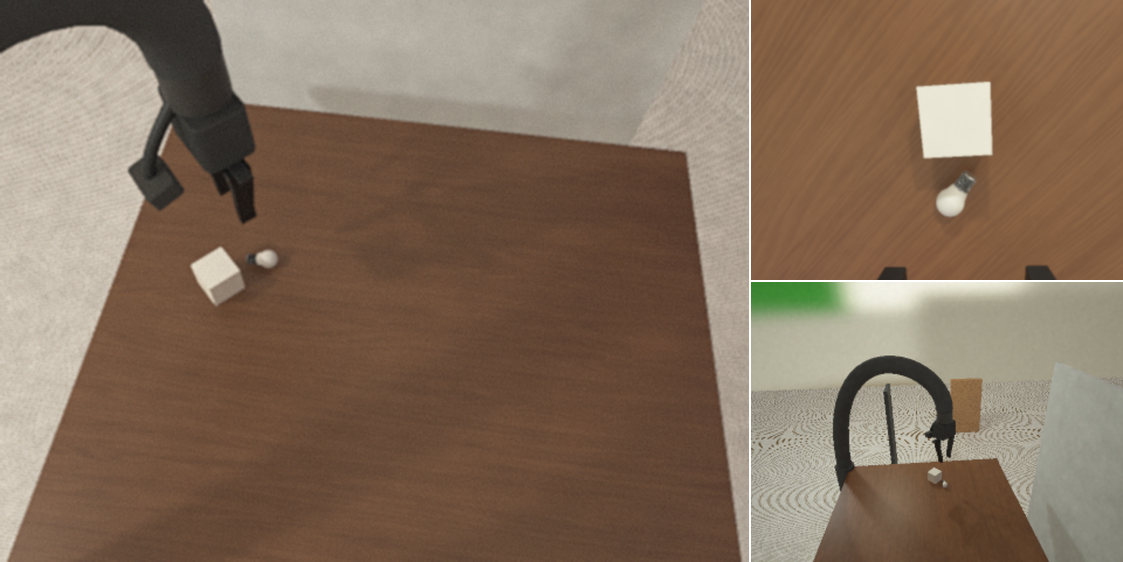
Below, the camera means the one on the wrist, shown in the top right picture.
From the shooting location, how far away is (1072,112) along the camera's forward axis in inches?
7.80

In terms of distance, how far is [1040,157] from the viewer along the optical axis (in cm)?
20.7

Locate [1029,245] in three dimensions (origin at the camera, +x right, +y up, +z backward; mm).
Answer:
(84, -95, -222)

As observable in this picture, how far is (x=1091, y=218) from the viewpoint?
21.0cm

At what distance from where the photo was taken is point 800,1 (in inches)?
8.37

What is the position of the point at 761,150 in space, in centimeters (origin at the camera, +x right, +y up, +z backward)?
(-14.7, -1.1, -23.9)

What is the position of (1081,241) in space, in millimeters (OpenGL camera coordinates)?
(130, -90, -214)

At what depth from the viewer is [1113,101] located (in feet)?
0.632

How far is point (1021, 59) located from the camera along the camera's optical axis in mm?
197

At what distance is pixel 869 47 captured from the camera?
0.693 ft

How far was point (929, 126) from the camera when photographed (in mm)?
170

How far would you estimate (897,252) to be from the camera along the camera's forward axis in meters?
0.240
